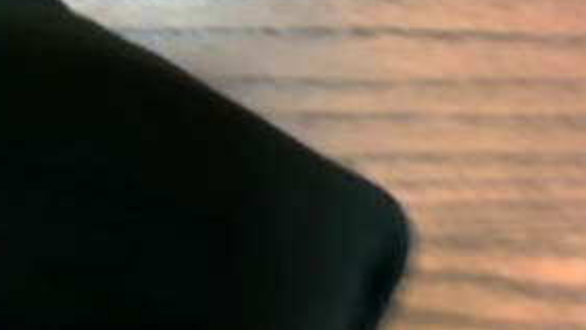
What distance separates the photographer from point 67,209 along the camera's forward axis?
130mm

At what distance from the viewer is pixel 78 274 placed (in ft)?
0.434

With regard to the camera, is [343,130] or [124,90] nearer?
[124,90]

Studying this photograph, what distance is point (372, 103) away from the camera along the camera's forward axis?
0.497 ft

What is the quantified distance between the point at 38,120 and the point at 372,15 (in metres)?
0.074

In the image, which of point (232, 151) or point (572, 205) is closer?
point (232, 151)

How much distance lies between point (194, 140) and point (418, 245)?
5.9 cm

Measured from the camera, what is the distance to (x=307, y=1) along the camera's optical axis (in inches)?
5.71

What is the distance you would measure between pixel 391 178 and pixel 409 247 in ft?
0.054

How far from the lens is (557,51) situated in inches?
6.37

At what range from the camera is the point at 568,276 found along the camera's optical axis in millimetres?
170

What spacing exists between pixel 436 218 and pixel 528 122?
0.030 metres

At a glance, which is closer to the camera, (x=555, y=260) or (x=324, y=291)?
(x=324, y=291)

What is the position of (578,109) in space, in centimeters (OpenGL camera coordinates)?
(6.5, 1.3, -16.5)

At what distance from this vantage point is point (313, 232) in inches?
5.60

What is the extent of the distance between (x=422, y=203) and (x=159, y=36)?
2.72 inches

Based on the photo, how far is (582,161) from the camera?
6.58 inches

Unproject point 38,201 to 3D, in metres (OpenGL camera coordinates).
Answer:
(-0.050, -0.007, -0.129)

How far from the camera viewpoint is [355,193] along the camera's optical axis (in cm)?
15.0

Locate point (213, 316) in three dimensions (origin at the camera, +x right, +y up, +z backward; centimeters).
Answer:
(-1.7, -3.1, -14.0)

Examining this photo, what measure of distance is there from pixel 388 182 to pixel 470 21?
4.0 centimetres
